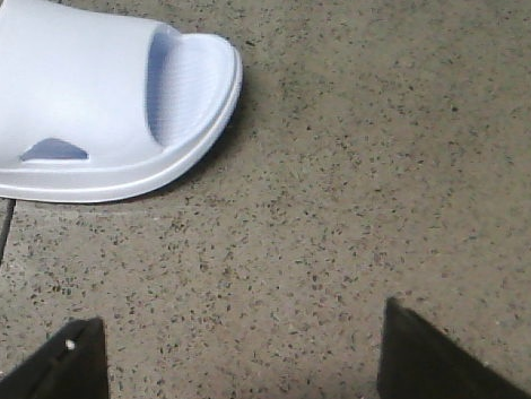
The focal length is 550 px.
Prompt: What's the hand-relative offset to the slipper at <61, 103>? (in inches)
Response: 3 to the left, 1 up, 6 forward

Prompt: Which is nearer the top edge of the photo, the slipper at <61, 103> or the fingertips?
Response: the slipper at <61, 103>

